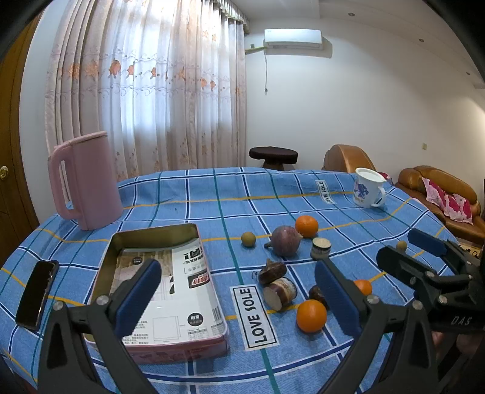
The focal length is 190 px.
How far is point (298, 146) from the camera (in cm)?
242.3
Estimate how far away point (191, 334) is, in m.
0.167
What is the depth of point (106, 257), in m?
0.213
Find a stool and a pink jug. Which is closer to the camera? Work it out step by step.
Stool: pixel (272, 156), depth ≈ 207.4 cm
Pink jug: pixel (86, 181), depth ≈ 30.1 cm
Compare the depths: 30.1 < 207.4
Closer to the camera: pink jug
